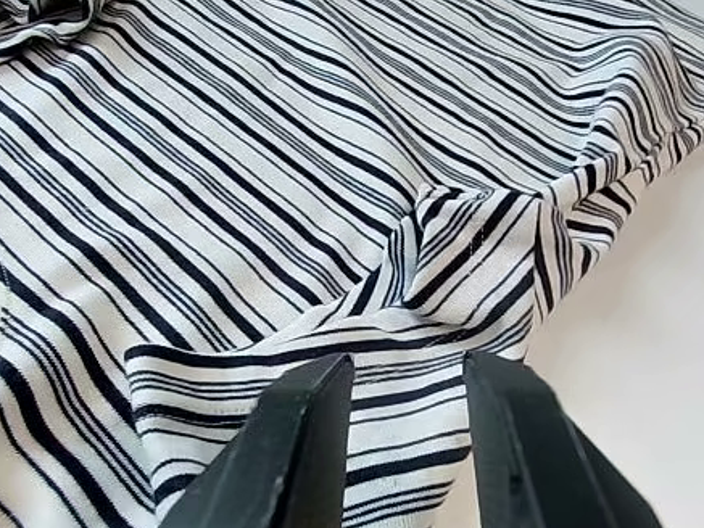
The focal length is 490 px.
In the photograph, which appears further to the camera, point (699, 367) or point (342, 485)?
point (699, 367)

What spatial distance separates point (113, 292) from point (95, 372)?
3.0 cm

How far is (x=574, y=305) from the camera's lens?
0.168 metres

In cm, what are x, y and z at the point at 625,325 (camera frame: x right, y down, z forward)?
(9.7, 2.1, 16.2)

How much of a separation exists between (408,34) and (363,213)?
0.445 feet

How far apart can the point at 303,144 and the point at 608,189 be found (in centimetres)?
12.4

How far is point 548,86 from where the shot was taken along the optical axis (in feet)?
0.785

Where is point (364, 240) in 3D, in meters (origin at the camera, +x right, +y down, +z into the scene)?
(0.005, -0.008, 0.180)

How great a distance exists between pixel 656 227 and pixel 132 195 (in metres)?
0.204

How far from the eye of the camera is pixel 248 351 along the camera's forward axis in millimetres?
149

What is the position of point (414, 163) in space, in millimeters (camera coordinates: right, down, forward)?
(26, -41, 207)

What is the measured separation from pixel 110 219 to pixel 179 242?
0.026m

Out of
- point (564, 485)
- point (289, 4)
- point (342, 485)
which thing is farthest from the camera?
point (289, 4)

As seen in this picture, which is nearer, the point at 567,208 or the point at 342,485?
the point at 342,485

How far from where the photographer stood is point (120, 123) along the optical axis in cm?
22.0

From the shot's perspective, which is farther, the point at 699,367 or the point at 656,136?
the point at 656,136

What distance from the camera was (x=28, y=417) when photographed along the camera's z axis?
13.1cm

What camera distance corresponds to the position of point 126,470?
12.6 cm

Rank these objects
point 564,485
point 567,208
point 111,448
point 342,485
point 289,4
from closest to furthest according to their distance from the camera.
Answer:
point 564,485, point 342,485, point 111,448, point 567,208, point 289,4

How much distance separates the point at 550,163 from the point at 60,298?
18.4 cm

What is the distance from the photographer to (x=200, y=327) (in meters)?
0.158

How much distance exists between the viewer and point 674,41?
0.876ft

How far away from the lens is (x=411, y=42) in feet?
0.889
